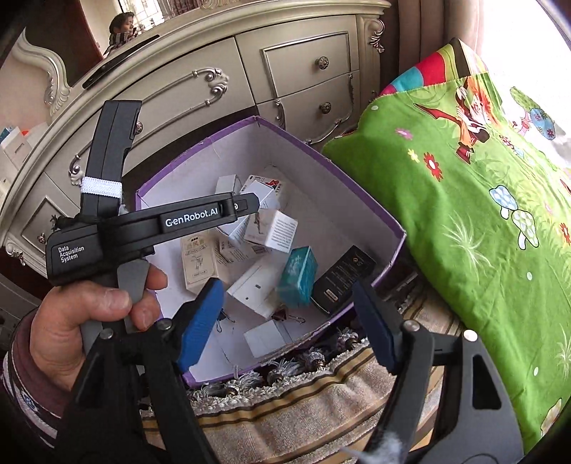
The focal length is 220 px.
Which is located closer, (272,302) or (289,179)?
(272,302)

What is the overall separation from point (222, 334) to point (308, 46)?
50.2 cm

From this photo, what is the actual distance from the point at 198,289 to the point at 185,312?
0.658 ft

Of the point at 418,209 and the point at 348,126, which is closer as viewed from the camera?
the point at 418,209

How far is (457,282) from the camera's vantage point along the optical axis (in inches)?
5.54

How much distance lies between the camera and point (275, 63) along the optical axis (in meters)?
0.32

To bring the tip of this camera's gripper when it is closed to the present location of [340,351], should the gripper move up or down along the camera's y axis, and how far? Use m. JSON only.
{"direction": "down", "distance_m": 0.068}

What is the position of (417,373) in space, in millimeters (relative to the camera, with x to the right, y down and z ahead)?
(39, 46, 46)

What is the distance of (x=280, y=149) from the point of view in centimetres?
33.4

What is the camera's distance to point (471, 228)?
0.550ft

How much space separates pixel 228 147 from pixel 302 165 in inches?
5.48

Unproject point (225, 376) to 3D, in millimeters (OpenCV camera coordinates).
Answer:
(-51, 125, 140)

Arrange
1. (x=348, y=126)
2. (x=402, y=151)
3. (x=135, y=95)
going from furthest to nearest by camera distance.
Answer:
(x=348, y=126), (x=135, y=95), (x=402, y=151)

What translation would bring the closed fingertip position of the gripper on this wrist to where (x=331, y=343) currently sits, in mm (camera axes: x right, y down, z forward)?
(34, 65, 32)

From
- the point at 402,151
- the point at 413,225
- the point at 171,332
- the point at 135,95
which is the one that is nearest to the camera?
the point at 171,332

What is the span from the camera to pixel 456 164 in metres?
0.21

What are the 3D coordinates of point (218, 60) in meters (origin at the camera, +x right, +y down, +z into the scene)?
(-0.120, -0.273, 0.284)

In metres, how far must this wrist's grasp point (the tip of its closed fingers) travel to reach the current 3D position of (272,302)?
0.13

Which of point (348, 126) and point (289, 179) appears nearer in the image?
point (289, 179)

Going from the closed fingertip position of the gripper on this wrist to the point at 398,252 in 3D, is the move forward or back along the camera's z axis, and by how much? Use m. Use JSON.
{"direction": "forward", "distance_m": 0.038}

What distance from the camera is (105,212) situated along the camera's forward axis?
0.290 ft

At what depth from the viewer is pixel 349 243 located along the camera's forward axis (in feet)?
0.99

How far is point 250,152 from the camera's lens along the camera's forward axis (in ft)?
1.24

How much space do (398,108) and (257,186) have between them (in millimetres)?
219

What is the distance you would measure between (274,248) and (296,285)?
0.175 ft

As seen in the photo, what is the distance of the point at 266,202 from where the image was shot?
0.28 m

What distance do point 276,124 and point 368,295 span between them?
1.346 ft
